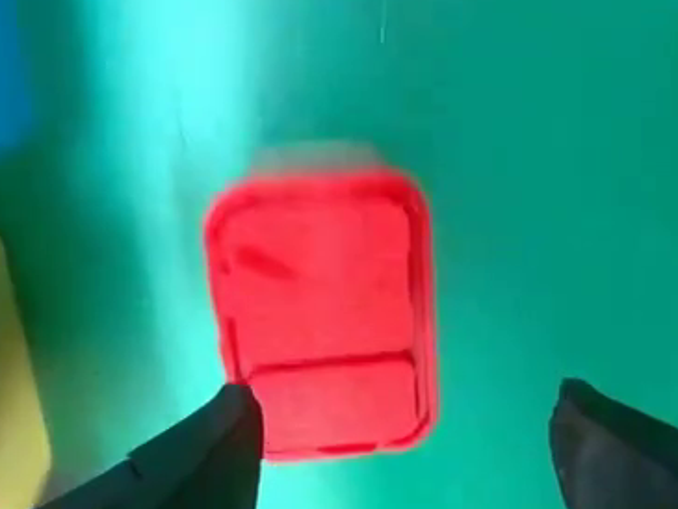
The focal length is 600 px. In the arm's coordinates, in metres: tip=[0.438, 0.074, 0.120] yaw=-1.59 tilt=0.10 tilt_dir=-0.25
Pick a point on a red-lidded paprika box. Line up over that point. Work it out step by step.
Red-lidded paprika box: pixel (320, 322)
Where the gripper would land: (391, 362)
Gap right in the picture ≈ -0.016 m
Gap up in the picture ≈ 0.011 m
Picture right, in the arm's axes = (cos(yaw), sin(yaw)) = (cos(-1.59), sin(-1.59)) = (-0.019, -1.000)
Picture up, in the arm's axes = (-sin(yaw), cos(yaw)) = (1.000, -0.019)
Move = gap right × picture right + gap up × picture up = -0.016 × (-0.019, -1.000) + 0.011 × (1.000, -0.019) = (0.011, 0.016) m
Target = tip + move = (0.438, 0.074) + (0.011, 0.016) = (0.449, 0.090) m
Distance to move = √(0.011² + 0.016²) = 0.019 m
Already lined up (within 0.02 m)? 0.019 < 0.02, so yes
